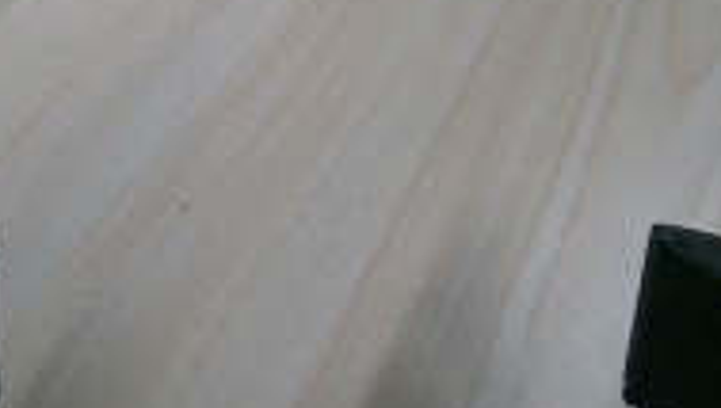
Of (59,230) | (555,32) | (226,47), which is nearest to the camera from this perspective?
(59,230)

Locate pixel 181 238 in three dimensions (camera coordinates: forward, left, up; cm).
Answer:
(12.8, 2.8, -0.5)

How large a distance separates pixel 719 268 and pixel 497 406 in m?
0.051

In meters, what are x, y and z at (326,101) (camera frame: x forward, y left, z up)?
(0.146, 0.006, 0.018)

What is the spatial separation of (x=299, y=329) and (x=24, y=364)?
0.041 metres

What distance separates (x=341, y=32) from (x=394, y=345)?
0.059 m

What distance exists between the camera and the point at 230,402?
0.119 m

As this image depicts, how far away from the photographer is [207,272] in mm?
126

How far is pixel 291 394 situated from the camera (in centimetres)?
12.2

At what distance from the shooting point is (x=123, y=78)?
0.449ft

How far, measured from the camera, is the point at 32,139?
0.128 meters

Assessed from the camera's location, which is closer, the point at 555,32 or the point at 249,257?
the point at 249,257

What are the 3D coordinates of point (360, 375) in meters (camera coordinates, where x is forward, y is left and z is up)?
(0.126, 0.000, -0.026)

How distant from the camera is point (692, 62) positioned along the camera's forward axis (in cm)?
17.2

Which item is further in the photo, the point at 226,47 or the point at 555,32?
the point at 555,32

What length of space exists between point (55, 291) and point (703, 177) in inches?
4.56

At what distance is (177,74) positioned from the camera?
0.459 feet

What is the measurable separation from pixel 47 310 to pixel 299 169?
0.047m

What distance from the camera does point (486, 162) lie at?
14.9 centimetres

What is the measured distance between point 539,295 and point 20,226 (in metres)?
0.084

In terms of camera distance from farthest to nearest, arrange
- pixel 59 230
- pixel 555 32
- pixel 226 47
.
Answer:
pixel 555 32, pixel 226 47, pixel 59 230

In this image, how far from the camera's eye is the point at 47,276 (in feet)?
0.391
